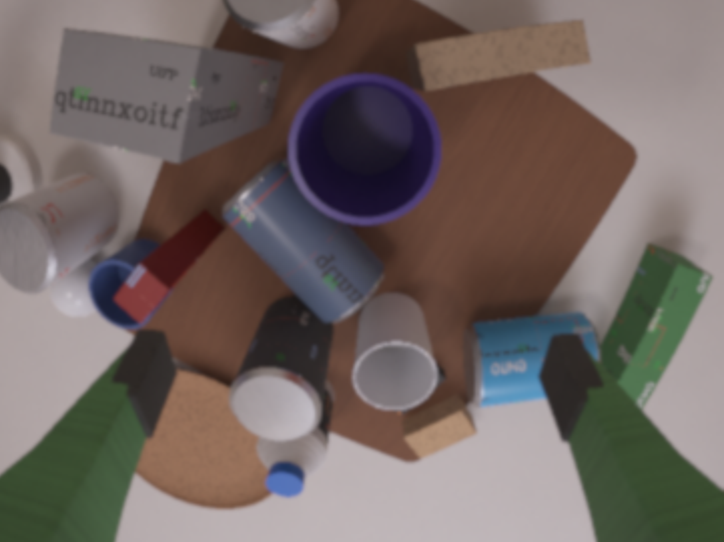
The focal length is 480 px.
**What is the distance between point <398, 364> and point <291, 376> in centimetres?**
13 cm

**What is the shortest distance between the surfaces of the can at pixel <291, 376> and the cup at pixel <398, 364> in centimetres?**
2 cm

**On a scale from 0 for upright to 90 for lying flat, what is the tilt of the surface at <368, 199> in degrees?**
1°

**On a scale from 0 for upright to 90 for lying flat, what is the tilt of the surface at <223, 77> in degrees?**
0°

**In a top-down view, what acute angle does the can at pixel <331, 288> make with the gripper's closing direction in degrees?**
49°

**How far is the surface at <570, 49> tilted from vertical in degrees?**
90°

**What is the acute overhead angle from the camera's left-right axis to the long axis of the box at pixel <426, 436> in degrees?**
32°

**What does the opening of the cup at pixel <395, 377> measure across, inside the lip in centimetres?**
6 cm

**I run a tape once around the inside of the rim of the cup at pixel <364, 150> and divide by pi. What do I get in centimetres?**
8 cm

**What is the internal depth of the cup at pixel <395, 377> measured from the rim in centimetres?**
8 cm

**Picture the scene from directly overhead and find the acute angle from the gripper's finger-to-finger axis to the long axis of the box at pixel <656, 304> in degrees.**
75°

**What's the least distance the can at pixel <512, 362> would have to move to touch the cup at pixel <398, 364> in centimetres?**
3 cm

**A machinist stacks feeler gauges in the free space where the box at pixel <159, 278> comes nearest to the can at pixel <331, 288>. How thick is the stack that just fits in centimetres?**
2 cm

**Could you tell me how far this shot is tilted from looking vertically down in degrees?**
23°

